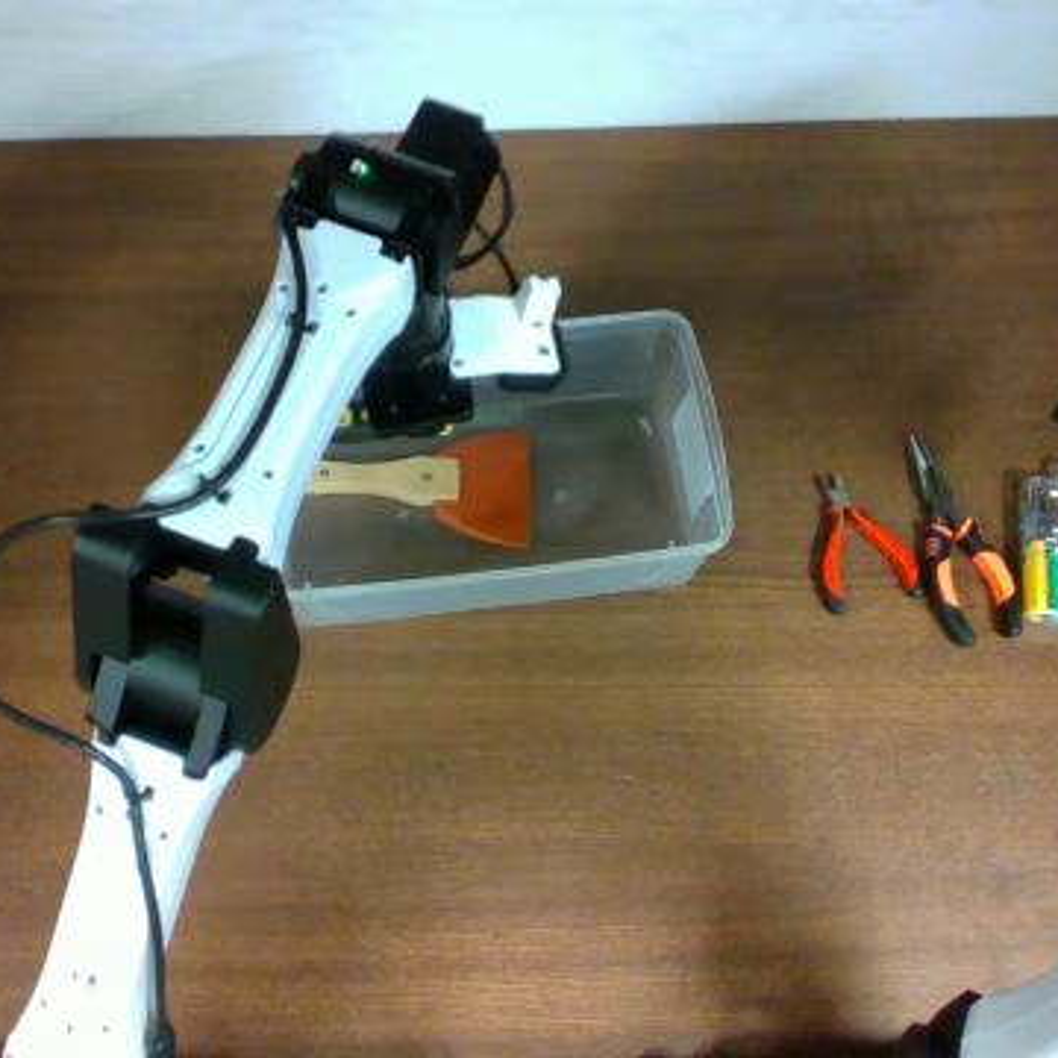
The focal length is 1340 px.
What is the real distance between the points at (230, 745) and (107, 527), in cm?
12.1
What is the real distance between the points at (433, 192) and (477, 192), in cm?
11.7
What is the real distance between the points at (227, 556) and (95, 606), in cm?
7.1
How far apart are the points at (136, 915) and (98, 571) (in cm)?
18.1
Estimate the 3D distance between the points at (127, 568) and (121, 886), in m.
0.170
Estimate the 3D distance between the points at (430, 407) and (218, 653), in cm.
27.9
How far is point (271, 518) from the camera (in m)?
0.589
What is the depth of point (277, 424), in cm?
60.4
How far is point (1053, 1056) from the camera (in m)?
0.604
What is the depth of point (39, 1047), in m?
0.668
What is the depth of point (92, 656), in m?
0.620
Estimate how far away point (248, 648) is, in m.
0.579
